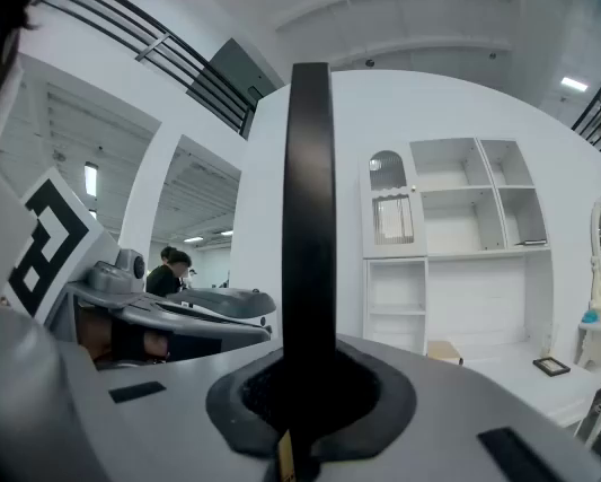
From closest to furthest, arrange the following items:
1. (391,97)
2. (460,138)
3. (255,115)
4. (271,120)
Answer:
(460,138)
(391,97)
(271,120)
(255,115)

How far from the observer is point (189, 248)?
4.836 meters

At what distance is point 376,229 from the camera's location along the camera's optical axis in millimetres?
771

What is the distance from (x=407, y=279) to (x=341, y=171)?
86.4 cm

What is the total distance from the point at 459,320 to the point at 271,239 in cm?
144.0

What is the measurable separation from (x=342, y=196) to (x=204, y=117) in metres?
1.632

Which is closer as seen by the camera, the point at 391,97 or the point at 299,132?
the point at 299,132

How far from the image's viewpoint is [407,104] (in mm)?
975

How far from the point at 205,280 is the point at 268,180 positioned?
12.943 feet

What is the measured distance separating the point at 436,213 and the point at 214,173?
217.5 centimetres

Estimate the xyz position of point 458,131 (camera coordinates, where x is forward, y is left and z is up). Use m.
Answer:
(0.745, -1.023, 0.757)

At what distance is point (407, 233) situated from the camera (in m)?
0.691

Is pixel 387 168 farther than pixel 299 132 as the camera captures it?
Yes

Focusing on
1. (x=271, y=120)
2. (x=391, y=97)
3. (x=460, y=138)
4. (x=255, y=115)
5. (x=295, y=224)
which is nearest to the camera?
(x=295, y=224)

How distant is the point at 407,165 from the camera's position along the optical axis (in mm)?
744

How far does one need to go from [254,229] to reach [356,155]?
3.548 ft

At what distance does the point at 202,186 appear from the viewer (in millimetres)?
2114

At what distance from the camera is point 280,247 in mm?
1387

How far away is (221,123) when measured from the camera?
1643 millimetres

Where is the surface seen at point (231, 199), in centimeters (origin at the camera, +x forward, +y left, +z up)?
(241.8, 101.1, 61.1)

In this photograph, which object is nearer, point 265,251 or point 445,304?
point 445,304

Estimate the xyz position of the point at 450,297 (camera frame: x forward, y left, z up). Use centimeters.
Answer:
(69.5, -81.5, -30.6)

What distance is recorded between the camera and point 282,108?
6.132 ft
